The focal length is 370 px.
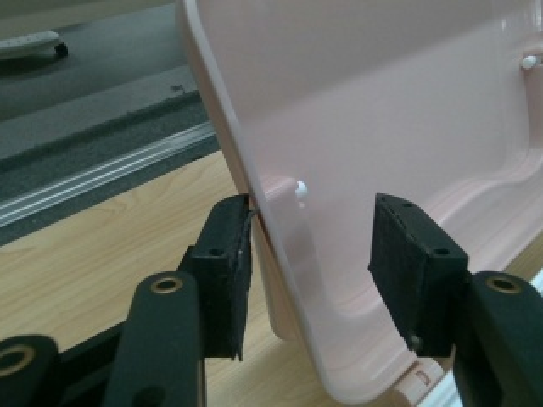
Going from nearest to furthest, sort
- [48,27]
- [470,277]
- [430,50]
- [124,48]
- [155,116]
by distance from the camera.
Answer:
[470,277], [430,50], [48,27], [155,116], [124,48]

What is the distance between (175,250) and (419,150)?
21.5cm

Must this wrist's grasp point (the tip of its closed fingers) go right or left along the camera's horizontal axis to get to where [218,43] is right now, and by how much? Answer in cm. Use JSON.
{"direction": "left", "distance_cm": 2.7}

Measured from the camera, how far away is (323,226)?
0.15 metres

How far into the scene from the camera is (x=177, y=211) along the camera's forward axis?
0.34m

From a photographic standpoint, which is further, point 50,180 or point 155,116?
point 155,116

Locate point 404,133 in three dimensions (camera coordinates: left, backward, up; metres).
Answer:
(-0.064, -0.177, 0.034)

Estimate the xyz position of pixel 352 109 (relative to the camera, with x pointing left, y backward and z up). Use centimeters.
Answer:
(-3.5, -16.1, 4.1)

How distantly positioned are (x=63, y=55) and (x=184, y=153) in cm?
82.0

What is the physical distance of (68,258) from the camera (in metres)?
0.31

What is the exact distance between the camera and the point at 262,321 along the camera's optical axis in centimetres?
27.8

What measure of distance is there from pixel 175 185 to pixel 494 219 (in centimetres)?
27.5

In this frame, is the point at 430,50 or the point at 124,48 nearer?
the point at 430,50

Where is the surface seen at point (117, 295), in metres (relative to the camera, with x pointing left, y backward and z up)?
(0.119, -0.286, -0.072)

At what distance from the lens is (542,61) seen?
7.97 inches

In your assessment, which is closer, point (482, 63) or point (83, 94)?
point (482, 63)

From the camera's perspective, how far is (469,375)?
0.07 metres

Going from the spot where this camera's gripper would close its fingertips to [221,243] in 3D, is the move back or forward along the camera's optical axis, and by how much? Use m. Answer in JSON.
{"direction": "back", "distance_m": 0.036}

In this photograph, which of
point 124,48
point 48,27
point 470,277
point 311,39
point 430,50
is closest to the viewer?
point 470,277

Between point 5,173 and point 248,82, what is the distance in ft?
4.23

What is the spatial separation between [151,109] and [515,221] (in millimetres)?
1345

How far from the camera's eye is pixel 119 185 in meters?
1.13

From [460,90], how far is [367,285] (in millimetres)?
117

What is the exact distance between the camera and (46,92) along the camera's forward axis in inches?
54.92

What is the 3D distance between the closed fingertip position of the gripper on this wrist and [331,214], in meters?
0.04

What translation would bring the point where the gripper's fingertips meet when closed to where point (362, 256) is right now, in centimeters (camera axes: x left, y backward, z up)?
(-3.0, -5.2, -1.7)

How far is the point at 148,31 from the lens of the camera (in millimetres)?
1735
